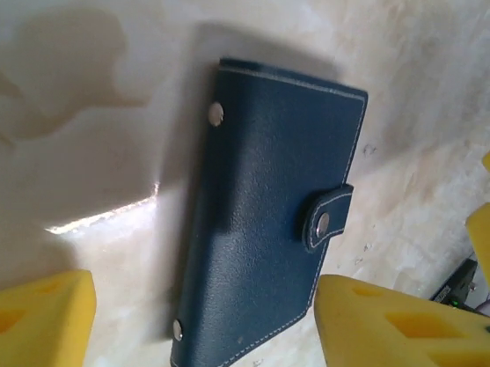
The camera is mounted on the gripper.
In the wrist camera image, the vertical offset of the small shiny snap at (x=215, y=111) from the gripper's pointing line is 4.1 cm up.
